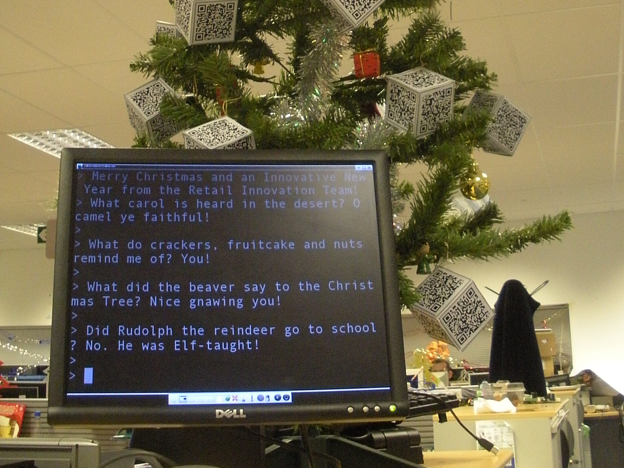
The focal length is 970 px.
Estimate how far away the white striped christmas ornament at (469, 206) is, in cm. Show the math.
Endpoints: (451, 198), (490, 201)
Physical size ≈ 5.3 cm
Apparent size = √((490 − 451)² + (201 − 198)²) = 39 px
Depth = focal length × physical size / apparent size = 970 × 5.3 / 39 = 131.8 cm
